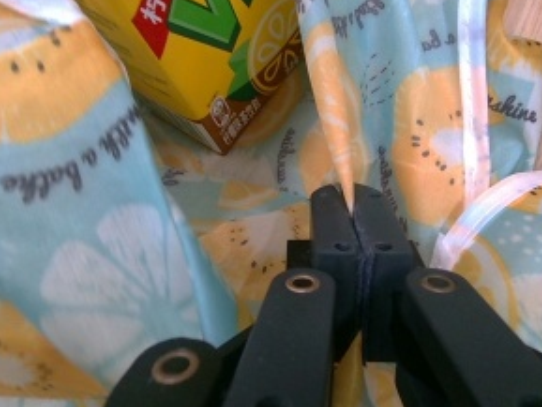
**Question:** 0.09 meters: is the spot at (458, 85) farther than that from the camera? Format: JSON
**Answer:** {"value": true}

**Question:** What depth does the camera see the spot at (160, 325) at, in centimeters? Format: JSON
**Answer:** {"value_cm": 9.0}

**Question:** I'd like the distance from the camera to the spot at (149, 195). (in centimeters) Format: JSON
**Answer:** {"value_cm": 8.9}

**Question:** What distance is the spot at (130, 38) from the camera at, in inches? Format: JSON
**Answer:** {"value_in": 4.4}

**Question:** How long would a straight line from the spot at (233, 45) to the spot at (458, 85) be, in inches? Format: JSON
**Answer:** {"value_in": 2.7}

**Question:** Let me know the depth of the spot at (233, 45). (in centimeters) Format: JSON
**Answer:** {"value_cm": 12.9}

